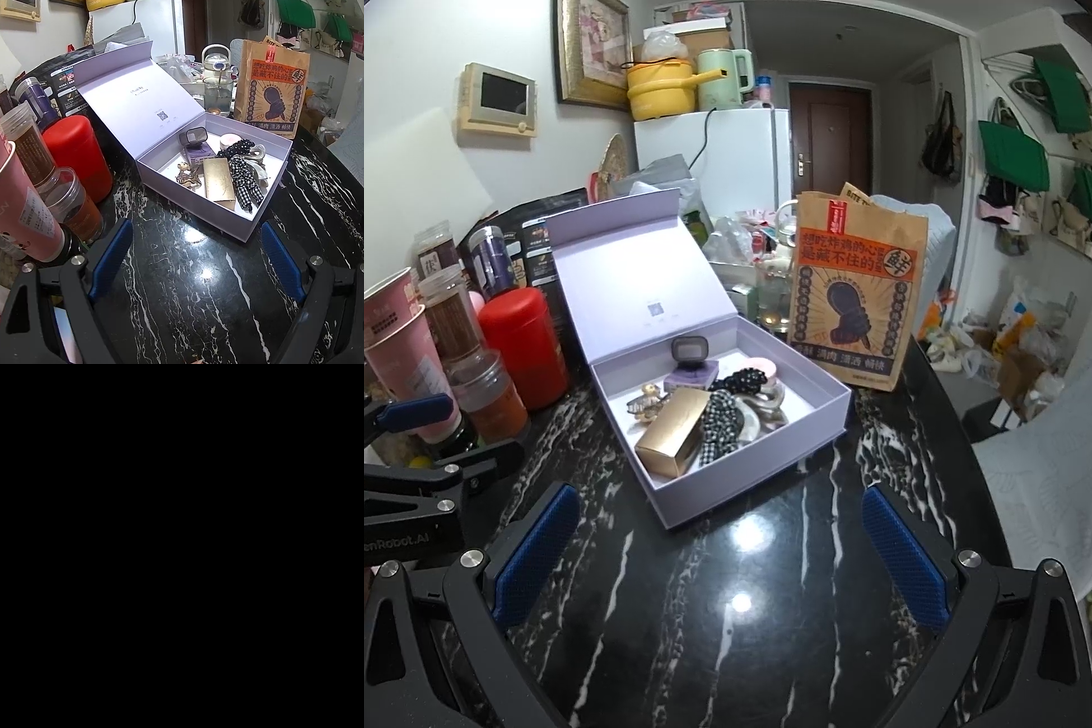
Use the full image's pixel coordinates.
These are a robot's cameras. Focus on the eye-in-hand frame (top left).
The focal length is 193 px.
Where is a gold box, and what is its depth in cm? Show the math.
Location: (218, 184)
Endpoints: (205, 187), (232, 182)
Size in pixels = √((232 − 205)² + (187 − 182)²) = 27 px
Physical size ≈ 4.5 cm
Depth = focal length × physical size ÷ size in pixels = 193 × 4.5 ÷ 27 = 32.2 cm
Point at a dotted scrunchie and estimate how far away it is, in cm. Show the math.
Location: (235, 149)
Endpoints: (222, 157), (253, 142)
Size in pixels = √((253 − 222)² + (157 − 142)²) = 34 px
Physical size ≈ 6.7 cm
Depth = focal length × physical size ÷ size in pixels = 193 × 6.7 ÷ 34 = 38.0 cm
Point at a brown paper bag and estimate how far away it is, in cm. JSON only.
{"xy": [271, 91], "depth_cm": 38.5}
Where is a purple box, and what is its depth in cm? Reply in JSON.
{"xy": [200, 152], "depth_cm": 37.6}
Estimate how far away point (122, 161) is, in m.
0.426
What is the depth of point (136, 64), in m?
0.421
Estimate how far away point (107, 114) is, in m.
0.340
